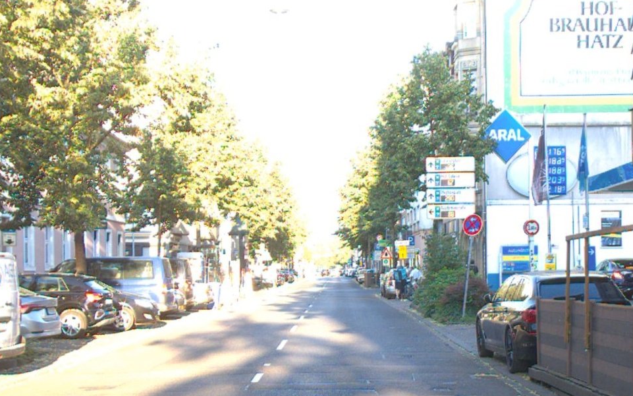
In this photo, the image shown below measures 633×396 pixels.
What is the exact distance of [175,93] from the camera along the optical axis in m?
28.0

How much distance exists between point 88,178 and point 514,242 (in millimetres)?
28333

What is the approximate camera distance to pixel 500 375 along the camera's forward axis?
16.1 m

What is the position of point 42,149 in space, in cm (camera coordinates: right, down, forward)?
(-770, -128, 3057)

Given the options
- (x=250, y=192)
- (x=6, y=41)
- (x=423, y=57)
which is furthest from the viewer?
(x=250, y=192)

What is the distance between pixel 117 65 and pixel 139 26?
3.82 ft

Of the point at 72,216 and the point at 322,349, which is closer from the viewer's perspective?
the point at 322,349

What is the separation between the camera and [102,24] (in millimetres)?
30048

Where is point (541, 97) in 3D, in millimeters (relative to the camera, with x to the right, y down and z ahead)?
(11140, -4740, 52524)

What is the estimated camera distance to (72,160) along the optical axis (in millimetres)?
29375

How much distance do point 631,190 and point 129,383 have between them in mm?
31361

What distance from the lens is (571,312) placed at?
12.8 metres

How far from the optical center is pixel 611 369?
1112cm

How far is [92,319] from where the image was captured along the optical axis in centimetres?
2604

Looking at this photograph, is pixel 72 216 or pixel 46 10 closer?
pixel 46 10

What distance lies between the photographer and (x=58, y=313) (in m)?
21.4

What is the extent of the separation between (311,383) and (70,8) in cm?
733

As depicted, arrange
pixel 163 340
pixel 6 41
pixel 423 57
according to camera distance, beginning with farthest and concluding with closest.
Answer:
pixel 423 57 > pixel 163 340 > pixel 6 41

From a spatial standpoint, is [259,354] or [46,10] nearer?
[46,10]

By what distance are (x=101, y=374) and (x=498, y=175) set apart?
122 feet

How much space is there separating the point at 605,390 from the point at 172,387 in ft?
20.2

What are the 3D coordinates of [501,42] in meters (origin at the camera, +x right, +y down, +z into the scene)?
(9.15, -7.33, 52.70)

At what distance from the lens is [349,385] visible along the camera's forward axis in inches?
562
